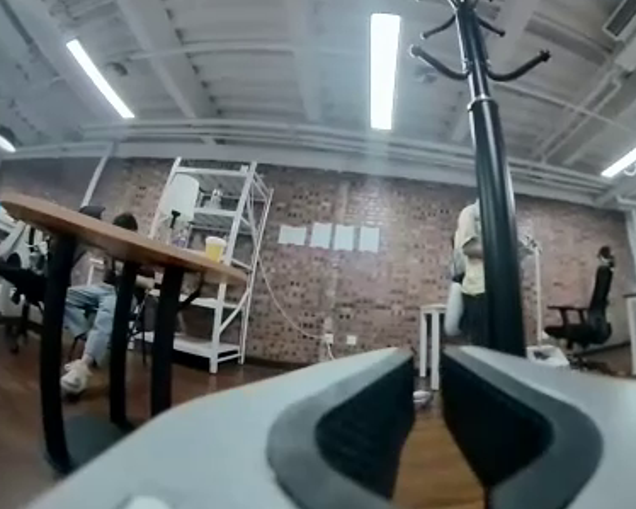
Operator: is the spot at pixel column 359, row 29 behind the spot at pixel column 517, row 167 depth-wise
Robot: no
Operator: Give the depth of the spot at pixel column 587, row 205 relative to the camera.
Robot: About 2.21 m from the camera.
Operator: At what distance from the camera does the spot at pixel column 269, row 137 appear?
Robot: The spot at pixel column 269, row 137 sits about 2.85 m away.
